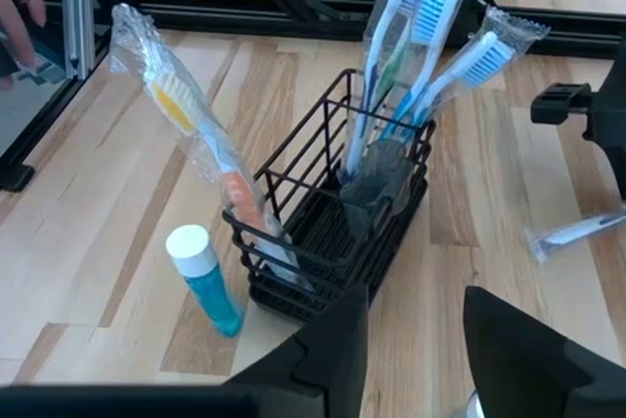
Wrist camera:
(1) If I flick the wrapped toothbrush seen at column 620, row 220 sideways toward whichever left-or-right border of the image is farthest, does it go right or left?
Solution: Left
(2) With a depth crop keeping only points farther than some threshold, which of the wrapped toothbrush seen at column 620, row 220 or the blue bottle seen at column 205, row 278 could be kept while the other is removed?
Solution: The wrapped toothbrush
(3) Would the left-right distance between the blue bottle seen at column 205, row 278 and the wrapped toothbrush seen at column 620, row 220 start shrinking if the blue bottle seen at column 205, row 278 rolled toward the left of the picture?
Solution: No
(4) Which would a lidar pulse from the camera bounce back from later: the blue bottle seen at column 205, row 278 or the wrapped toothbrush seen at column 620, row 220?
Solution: The wrapped toothbrush
